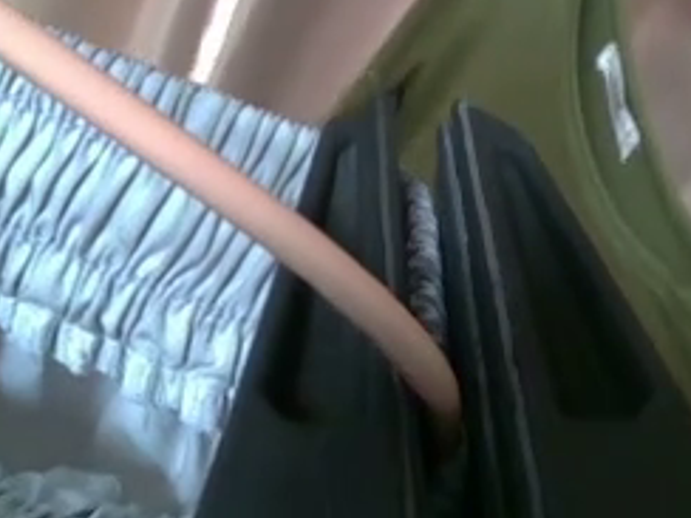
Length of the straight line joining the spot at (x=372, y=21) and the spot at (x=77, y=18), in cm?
approximately 32.5 centimeters

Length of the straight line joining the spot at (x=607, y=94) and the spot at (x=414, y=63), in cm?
approximately 21.9 centimeters

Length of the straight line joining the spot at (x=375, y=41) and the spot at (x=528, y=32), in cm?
approximately 24.2 centimeters

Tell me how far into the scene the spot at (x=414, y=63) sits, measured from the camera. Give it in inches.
approximately 24.8 inches

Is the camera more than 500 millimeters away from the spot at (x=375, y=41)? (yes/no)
yes

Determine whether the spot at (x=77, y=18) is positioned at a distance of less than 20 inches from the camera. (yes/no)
no

